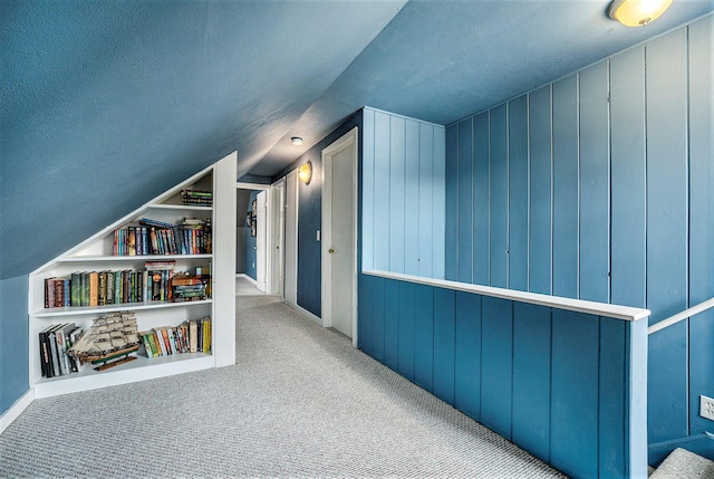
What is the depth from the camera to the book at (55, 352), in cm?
194.5
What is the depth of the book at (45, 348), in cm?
192.7
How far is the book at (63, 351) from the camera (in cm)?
197.8
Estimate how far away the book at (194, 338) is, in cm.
240.6
